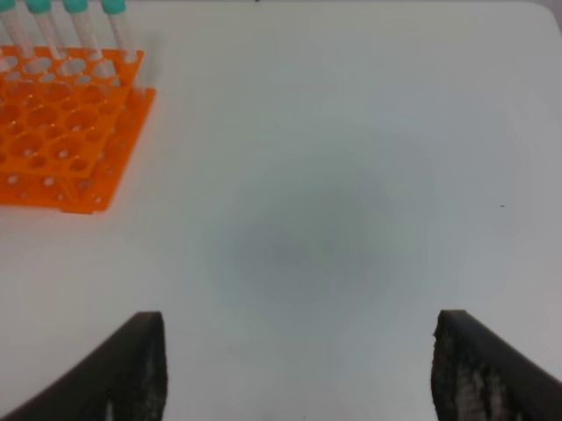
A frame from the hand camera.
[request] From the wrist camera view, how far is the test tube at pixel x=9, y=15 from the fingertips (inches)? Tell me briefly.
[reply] The distance separating the test tube at pixel x=9, y=15 from the fingertips is 9.5 inches.
